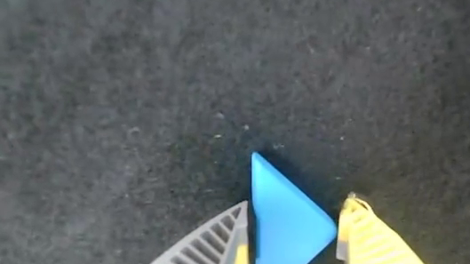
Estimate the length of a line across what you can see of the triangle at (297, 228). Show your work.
True size: about 2.2 cm
Edge pixels: (255, 229), (336, 228)
Size in the image = sqrt((336 - 255)^2 + (229 - 228)^2) = 81 px
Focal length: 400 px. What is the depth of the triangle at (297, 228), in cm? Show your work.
Distance from the camera = focal length * true size / size in the image = 400 * 2.2 / 81 = 10.9 cm
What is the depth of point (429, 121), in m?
0.105
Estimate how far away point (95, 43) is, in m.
0.094
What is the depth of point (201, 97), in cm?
10.0
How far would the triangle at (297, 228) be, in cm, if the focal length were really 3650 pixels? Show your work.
Distance from the camera = focal length * true size / size in the image = 3650 * 2.2 / 81 = 99.1 cm
